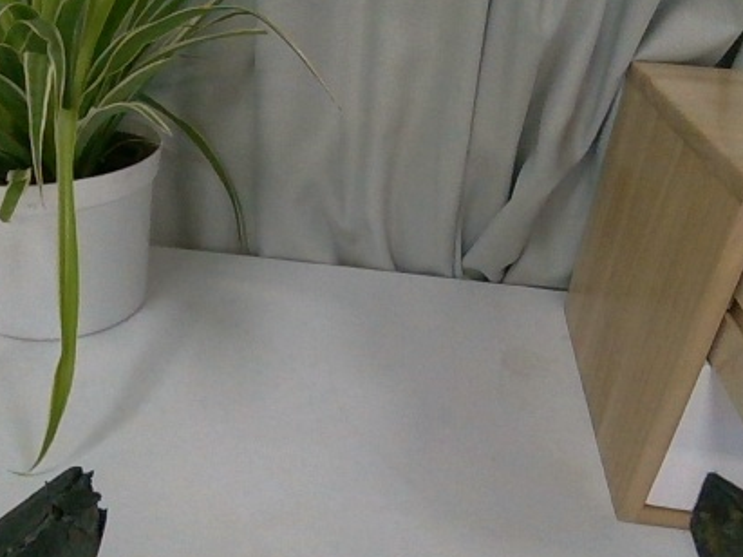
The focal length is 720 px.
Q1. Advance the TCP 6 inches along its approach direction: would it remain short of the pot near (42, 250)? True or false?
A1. true

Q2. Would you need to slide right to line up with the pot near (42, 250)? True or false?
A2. false

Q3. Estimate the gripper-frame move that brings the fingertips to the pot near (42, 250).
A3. 7.7 inches to the left, 4.3 inches down, 14.7 inches forward

